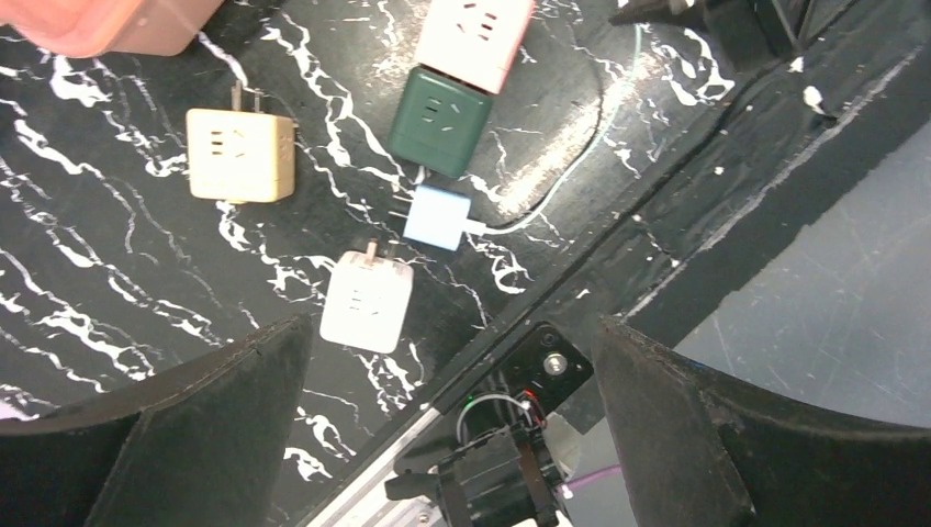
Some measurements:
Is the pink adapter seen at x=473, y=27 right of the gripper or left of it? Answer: right
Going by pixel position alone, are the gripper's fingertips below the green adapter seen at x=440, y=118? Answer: yep
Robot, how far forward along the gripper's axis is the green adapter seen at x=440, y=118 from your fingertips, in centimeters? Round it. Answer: 19
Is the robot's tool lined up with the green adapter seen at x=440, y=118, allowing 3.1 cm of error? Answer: nope
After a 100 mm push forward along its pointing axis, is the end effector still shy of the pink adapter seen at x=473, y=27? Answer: yep
